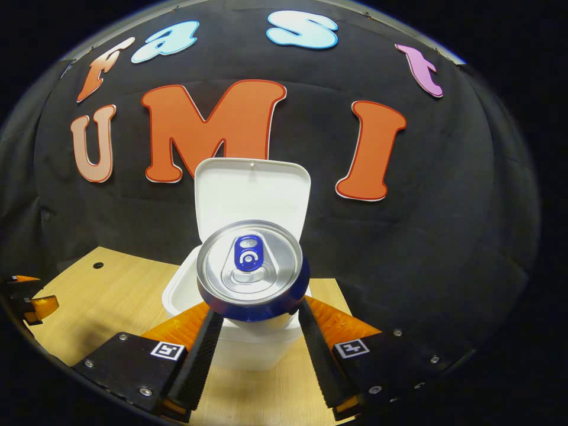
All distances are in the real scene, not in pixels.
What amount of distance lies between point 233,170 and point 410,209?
535 mm

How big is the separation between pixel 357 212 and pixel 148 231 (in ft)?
2.184

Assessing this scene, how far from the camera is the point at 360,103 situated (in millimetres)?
348

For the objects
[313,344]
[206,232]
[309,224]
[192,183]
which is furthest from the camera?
[309,224]

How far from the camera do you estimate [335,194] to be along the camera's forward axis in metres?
0.473

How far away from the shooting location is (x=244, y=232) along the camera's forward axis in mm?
102

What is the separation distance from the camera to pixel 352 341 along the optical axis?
6.8 cm

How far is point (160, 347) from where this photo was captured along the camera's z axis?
0.052m

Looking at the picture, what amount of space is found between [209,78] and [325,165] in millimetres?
355

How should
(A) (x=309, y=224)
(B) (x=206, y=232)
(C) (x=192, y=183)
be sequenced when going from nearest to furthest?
(B) (x=206, y=232)
(C) (x=192, y=183)
(A) (x=309, y=224)

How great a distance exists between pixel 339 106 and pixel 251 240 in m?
0.416

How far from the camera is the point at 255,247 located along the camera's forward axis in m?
0.096

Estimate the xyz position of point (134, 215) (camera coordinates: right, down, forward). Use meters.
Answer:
(-0.487, 0.006, 0.478)

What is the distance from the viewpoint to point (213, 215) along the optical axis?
315 mm

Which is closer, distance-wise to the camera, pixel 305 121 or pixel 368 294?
pixel 305 121

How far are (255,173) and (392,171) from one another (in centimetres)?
37.5

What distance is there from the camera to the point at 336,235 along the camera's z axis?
551 mm

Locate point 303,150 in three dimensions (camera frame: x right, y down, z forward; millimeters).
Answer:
(47, -159, 407)

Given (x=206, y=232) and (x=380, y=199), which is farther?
(x=380, y=199)

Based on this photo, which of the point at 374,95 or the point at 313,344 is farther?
the point at 374,95

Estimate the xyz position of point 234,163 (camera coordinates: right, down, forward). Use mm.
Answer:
(-74, -87, 275)

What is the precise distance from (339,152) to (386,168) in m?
0.141

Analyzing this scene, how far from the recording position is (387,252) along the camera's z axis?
1.871 ft
